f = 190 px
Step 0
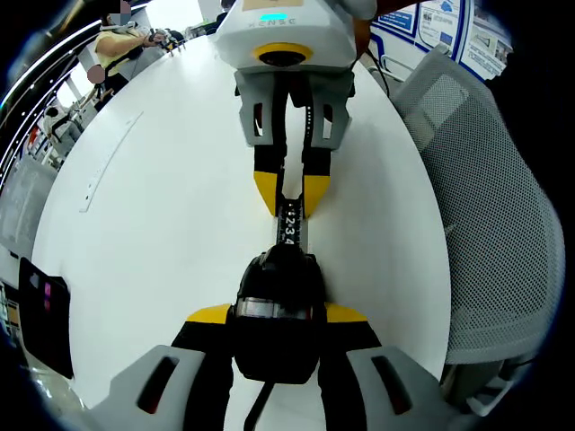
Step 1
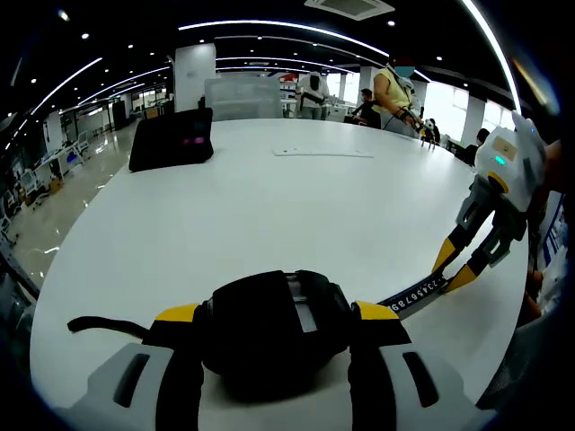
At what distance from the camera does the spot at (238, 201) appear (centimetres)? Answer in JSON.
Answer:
{"estimate_cm": 27.8}
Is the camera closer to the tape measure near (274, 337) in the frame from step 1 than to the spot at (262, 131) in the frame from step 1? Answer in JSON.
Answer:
{"estimate": true}
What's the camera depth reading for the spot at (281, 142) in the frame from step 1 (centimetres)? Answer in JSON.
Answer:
{"estimate_cm": 54.8}
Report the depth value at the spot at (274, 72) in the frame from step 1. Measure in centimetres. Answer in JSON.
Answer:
{"estimate_cm": 518.6}
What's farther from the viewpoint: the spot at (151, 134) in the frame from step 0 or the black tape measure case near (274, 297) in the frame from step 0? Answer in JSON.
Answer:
{"estimate": "spot at (151, 134) in the frame from step 0"}
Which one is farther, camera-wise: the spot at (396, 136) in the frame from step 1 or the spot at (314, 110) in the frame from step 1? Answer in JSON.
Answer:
{"estimate": "spot at (314, 110) in the frame from step 1"}
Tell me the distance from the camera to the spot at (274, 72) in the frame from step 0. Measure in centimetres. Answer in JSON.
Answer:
{"estimate_cm": 10.7}
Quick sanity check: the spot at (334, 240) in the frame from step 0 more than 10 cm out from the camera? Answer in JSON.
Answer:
{"estimate": true}
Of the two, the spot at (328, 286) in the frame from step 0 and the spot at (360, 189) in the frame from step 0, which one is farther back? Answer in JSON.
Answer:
{"estimate": "spot at (360, 189) in the frame from step 0"}
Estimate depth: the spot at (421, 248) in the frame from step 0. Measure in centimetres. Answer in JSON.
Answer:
{"estimate_cm": 17.0}
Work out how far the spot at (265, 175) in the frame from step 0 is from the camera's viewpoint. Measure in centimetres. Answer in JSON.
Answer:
{"estimate_cm": 16.0}
